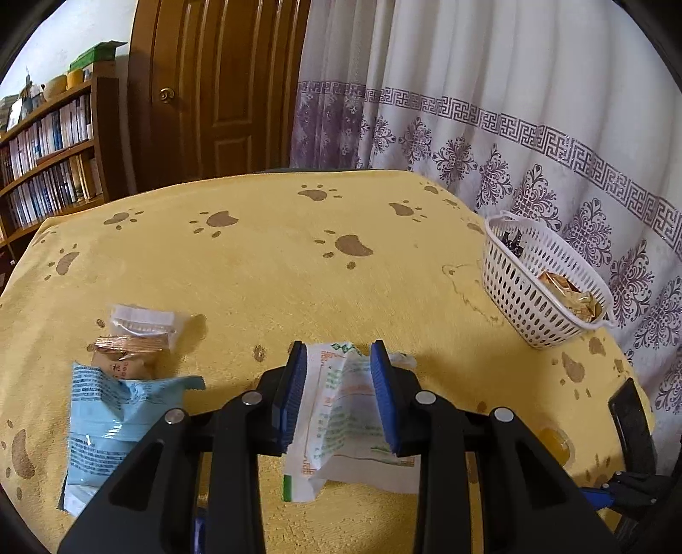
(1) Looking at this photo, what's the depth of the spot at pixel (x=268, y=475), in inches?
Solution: 4.6 inches.
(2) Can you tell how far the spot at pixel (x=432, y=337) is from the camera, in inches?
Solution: 8.3 inches.
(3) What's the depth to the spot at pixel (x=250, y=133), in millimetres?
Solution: 1063 millimetres.
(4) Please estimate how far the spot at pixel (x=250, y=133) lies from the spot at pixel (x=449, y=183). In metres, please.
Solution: 0.973 metres.
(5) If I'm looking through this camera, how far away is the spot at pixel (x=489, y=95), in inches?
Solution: 16.1 inches.
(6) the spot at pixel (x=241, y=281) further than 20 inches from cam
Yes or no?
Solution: No.
